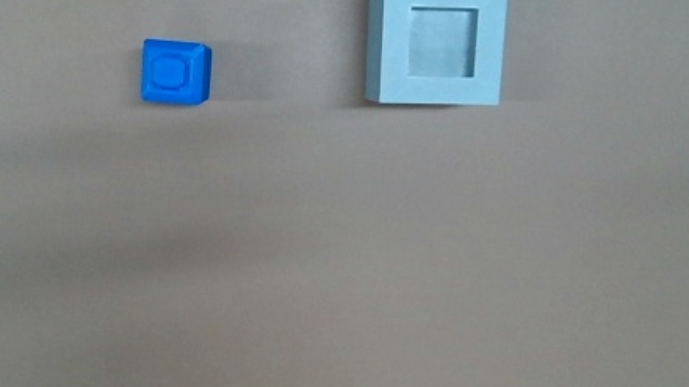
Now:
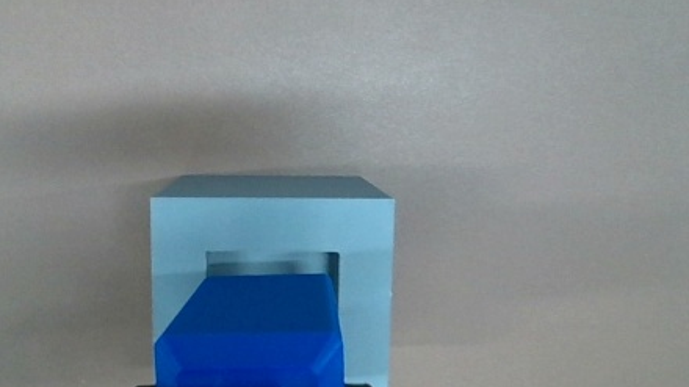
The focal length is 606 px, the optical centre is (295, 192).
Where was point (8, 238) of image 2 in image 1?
[270, 26]
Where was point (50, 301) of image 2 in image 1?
[292, 65]
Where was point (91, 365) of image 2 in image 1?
[313, 105]
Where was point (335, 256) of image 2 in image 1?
[476, 10]
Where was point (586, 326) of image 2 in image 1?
[605, 92]
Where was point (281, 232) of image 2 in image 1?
out of view
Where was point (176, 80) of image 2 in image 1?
out of view
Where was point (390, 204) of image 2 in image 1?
out of view
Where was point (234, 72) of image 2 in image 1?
out of view
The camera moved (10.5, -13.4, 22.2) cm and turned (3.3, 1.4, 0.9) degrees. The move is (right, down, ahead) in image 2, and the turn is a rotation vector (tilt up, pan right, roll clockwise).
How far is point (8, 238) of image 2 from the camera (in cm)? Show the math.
In image 1: (270, 26)
Lens distortion: small
With the camera's turn undone = (270, 26) rotated by (-3.3, -1.4, -0.9) degrees = (253, 63)
Shift in x = 253 - 8 = 245 px
Pixels from centre = 253 - 295 = -42 px
Depth = (focal length * move right - pixels from centre * move ahead) / shift = (606 * 10.5 - (-42) * 22.2) / 245 = (6363 - (-932.4)) / 245 = 7295.4 / 245 = 29.8 cm
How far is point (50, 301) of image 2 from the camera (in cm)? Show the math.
In image 1: (292, 65)
Lens distortion: small
With the camera's turn undone = (292, 65) rotated by (-3.3, -1.4, -0.9) degrees = (276, 101)
Shift in x = 276 - 50 = 226 px
Pixels from centre = 276 - 295 = -19 px
Depth = (focal length * move right - pixels from centre * move ahead) / shift = (606 * 10.5 - (-19) * 22.2) / 226 = (6363 - (-421.8)) / 226 = 6784.8 / 226 = 30.0 cm
